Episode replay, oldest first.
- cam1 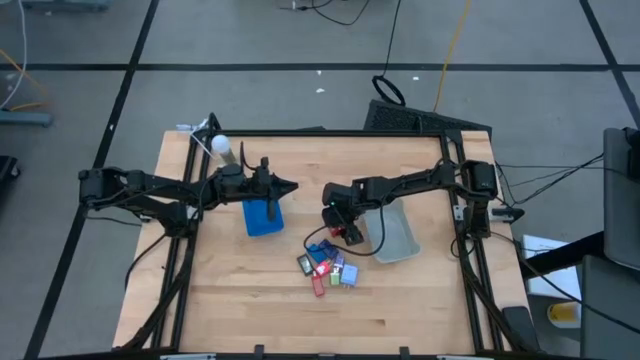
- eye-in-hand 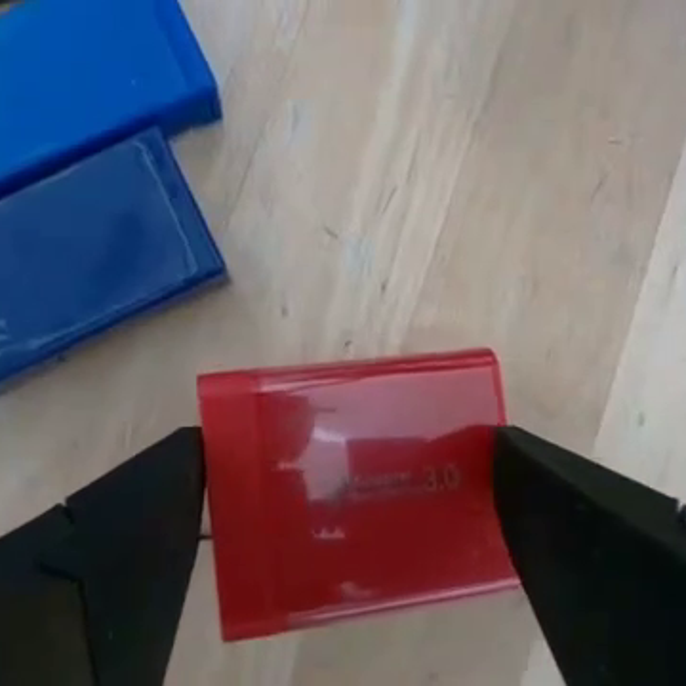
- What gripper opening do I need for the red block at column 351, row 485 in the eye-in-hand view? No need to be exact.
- 0.05 metres
